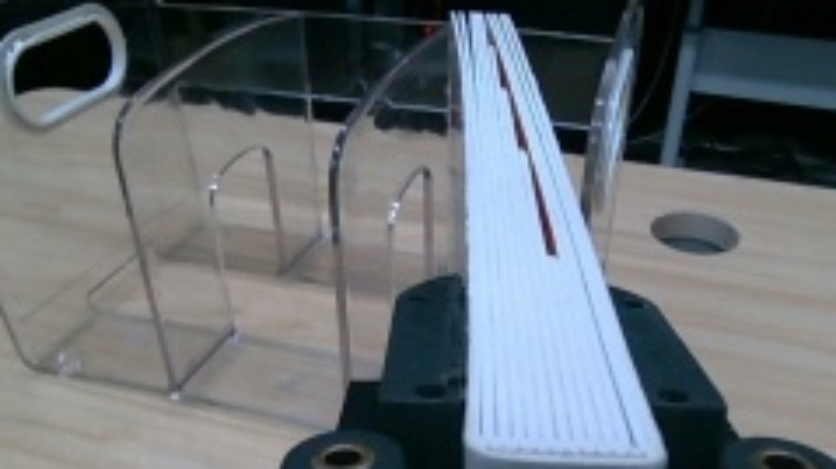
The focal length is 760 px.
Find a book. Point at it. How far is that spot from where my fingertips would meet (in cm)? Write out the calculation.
Where the fingertips would meet: at (517, 362), depth ≈ 11.2 cm
Book: at (564, 446), depth ≈ 6.7 cm
Forward = object depth − fingertip depth = 6.7 − 11.2 = -4.5 cm
Right of the fingertips ≈ 0.1 cm
Down from the fingertips ≈ 0.5 cm
Straight-line distance = √(forward² + right² + down²) = √((-4.5)² + 0.1² + 0.5²) = 4.5 cm
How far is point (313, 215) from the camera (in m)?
0.393
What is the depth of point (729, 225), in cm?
44.3
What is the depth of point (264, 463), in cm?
29.2
